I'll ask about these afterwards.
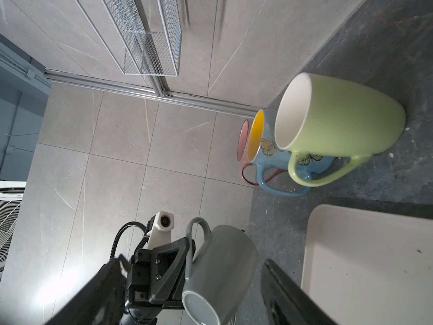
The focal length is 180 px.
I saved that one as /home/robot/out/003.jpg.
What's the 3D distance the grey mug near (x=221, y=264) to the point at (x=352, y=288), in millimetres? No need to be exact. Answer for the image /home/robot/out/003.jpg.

150 millimeters

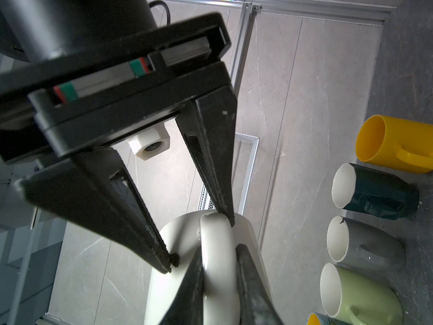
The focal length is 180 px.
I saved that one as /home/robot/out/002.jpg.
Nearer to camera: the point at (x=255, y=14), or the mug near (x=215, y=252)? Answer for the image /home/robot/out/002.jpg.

The mug near (x=215, y=252)

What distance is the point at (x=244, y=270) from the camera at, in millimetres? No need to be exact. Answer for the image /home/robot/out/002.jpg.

72 millimeters

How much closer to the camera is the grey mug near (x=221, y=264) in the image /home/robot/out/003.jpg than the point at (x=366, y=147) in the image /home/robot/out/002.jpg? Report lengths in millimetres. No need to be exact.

122 millimeters

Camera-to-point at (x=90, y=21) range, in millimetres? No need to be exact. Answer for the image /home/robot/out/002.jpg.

66 millimeters

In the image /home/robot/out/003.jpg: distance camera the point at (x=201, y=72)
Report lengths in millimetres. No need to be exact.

588 millimeters

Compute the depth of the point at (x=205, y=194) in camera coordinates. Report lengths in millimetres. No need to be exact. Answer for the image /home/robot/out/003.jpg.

740 millimeters

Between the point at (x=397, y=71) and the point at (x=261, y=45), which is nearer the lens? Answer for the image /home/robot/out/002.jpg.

The point at (x=397, y=71)

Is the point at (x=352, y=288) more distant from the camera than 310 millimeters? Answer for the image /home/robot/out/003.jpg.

No

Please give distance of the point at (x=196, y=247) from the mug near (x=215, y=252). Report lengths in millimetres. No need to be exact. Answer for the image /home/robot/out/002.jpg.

32 millimeters

